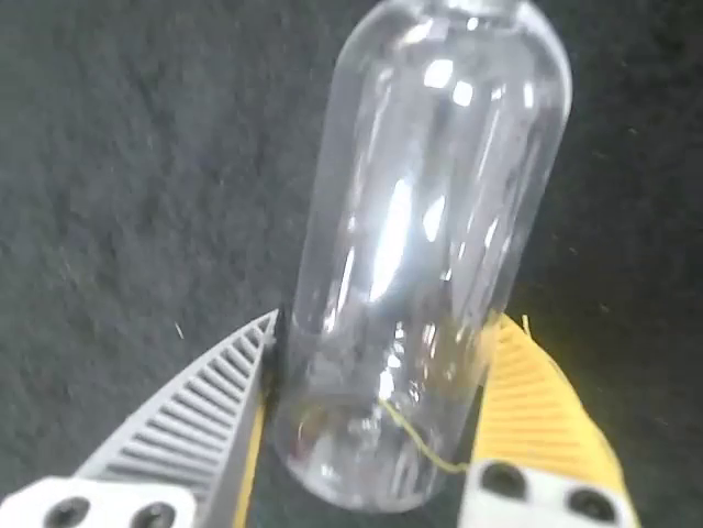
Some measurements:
From the viewpoint of this photo, the spot at pixel (255,198) is 4.8 inches away.
The camera depth at the spot at pixel (242,408) is 3.8 inches.
In this image, the depth of the spot at pixel (85,307) is roughly 5.3 inches.
Seen from the camera, the spot at pixel (174,143) lies at a depth of 4.7 inches.
Measured from the camera, the spot at pixel (268,361) is 4.3 inches away.
